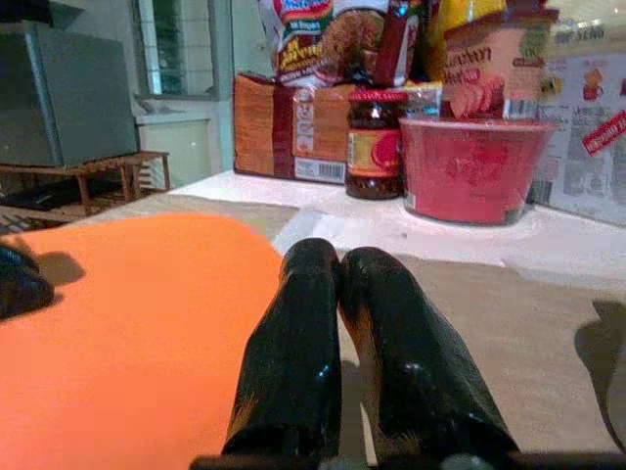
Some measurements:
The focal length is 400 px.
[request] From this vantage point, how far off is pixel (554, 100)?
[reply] 366 millimetres
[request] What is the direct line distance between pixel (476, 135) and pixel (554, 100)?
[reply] 127 millimetres
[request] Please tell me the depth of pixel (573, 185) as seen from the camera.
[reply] 368 millimetres
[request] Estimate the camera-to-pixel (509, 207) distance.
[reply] 331 millimetres
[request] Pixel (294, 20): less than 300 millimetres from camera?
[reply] nope
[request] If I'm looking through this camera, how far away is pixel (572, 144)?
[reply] 360 millimetres
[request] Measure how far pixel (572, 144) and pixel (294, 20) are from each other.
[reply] 321 millimetres
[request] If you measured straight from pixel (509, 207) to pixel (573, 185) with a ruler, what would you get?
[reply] 92 millimetres
